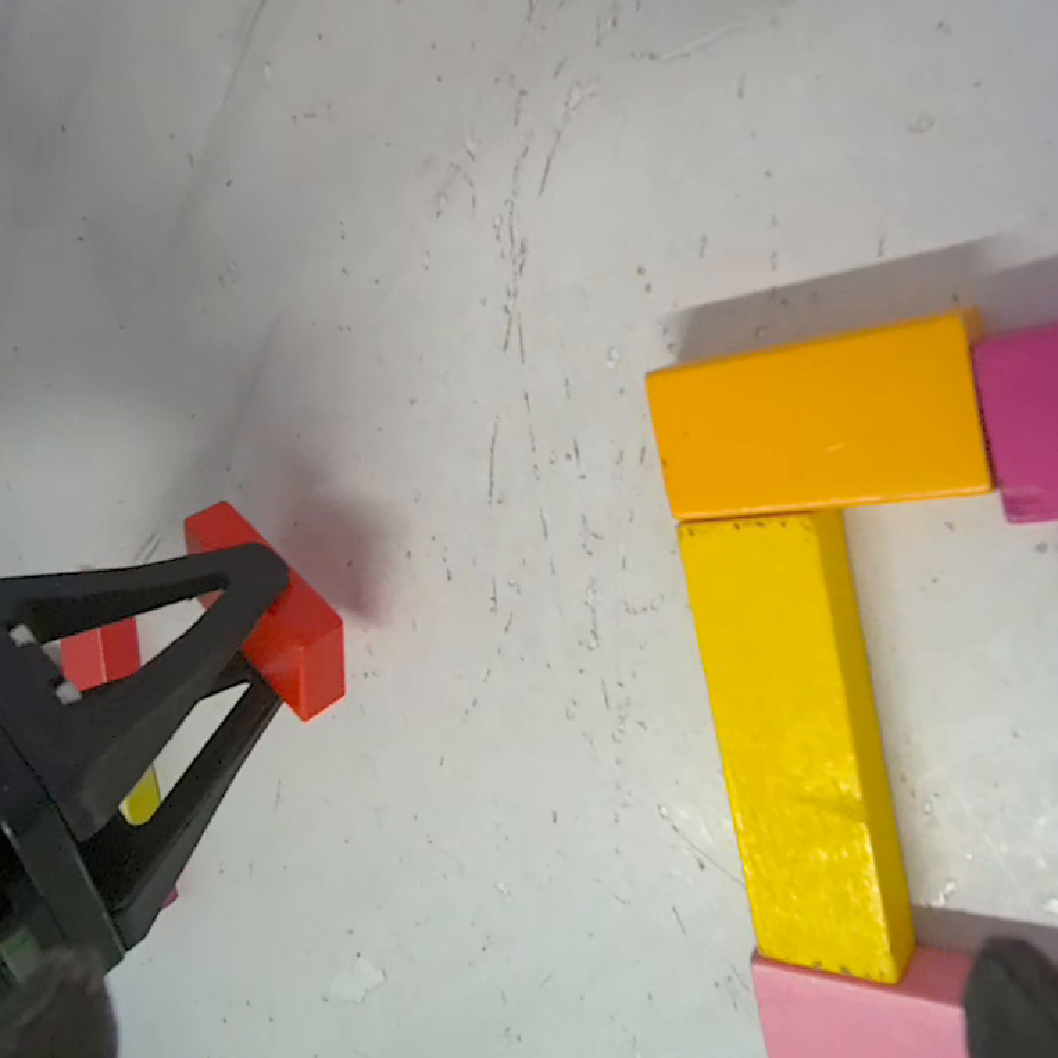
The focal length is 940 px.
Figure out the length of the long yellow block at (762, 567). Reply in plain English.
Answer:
Measured end to end, the long yellow block at (762, 567) is approximately 9.0 centimetres.
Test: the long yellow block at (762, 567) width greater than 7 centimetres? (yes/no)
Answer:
No.
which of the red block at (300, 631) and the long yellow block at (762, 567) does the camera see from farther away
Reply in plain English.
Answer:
Of the two, the red block at (300, 631) and the long yellow block at (762, 567), the farther is the red block.
